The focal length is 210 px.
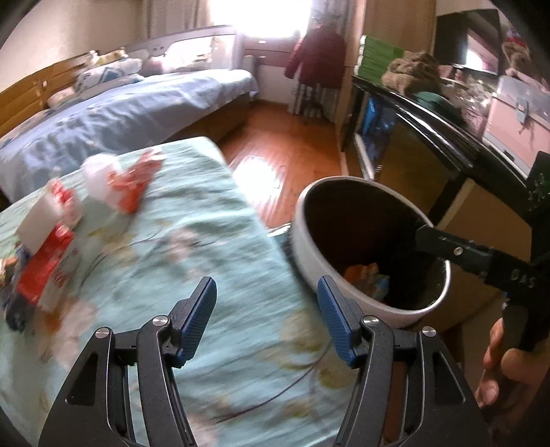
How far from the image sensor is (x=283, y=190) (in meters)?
1.110

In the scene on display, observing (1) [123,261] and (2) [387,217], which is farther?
(2) [387,217]

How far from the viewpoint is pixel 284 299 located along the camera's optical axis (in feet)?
0.568

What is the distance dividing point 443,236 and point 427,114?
0.361m

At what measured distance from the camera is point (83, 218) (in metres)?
0.211

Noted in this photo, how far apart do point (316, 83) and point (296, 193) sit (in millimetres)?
1449

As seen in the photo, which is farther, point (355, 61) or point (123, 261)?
point (355, 61)

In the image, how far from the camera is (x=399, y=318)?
0.438 feet

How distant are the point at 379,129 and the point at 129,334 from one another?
95.8 cm

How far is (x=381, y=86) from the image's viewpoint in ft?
1.897

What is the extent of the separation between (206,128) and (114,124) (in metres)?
0.655

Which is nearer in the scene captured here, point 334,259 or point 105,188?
point 105,188

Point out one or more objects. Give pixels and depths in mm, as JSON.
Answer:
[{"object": "bin", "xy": [309, 248], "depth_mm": 172}, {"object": "floral cloth", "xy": [193, 240], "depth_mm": 207}, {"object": "bed", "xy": [113, 113], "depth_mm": 472}]

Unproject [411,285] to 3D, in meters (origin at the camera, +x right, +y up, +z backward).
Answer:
(0.194, -0.079, -0.226)

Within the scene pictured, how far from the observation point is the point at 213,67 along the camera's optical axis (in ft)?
4.846

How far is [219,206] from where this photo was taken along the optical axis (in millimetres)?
249

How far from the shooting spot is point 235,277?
184mm

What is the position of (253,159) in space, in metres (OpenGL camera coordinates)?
(-0.072, 0.424, -1.313)
